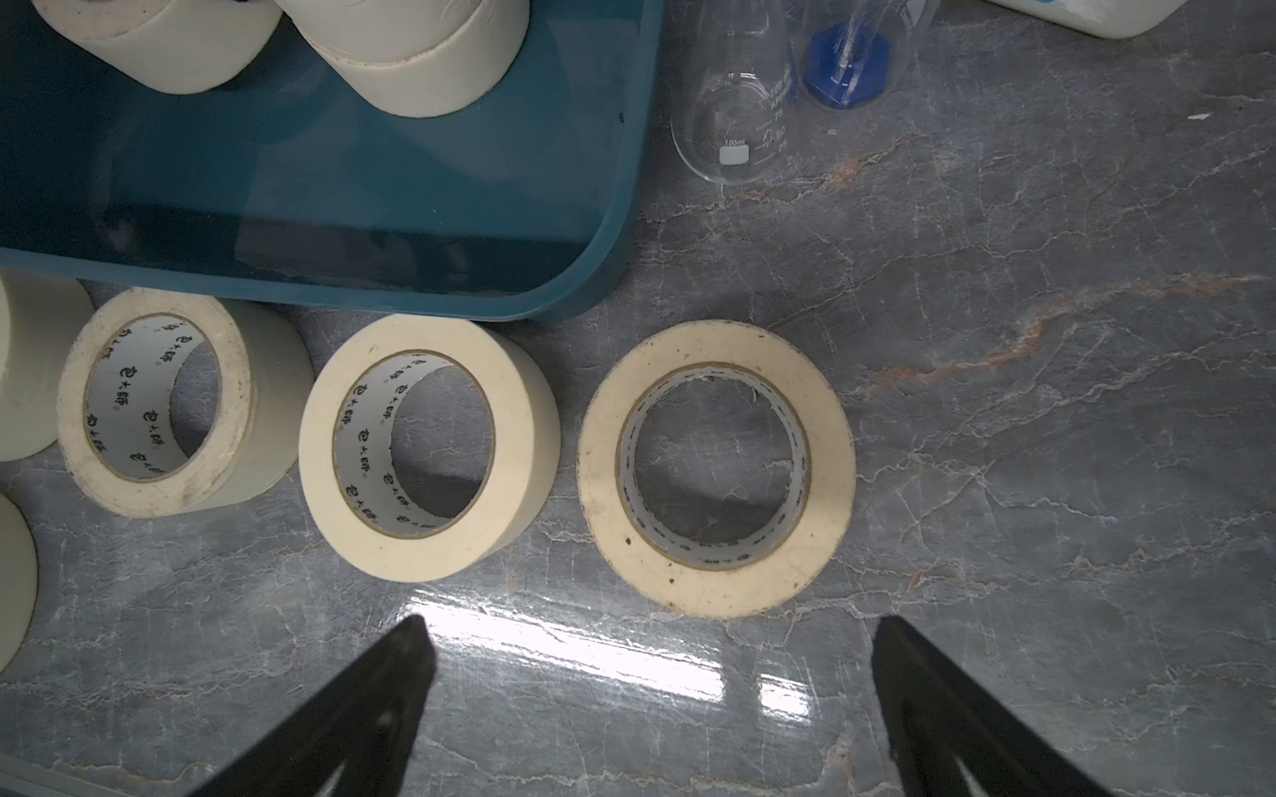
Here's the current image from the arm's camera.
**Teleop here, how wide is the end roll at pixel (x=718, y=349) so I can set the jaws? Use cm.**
Maybe 11.4 cm.

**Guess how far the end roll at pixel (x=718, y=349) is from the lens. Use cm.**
The camera is 19.1 cm from the end roll at pixel (x=718, y=349).

